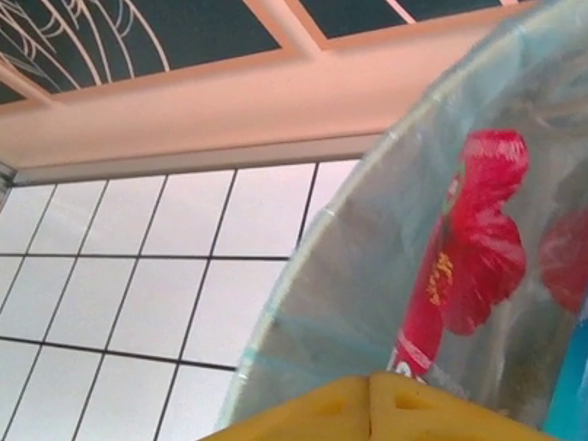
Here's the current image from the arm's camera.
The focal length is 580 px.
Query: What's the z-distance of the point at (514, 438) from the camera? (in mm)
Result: Looks like 67 millimetres.
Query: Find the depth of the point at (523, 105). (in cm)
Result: The camera is 11.6 centimetres from the point at (523, 105).
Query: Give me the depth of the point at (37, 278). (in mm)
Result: The camera is 711 millimetres from the point at (37, 278).
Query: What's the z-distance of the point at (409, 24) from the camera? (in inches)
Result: Depth: 16.1 inches.
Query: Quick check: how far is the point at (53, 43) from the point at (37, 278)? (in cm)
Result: It comes to 29.1 centimetres.
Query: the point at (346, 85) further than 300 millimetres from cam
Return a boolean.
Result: True
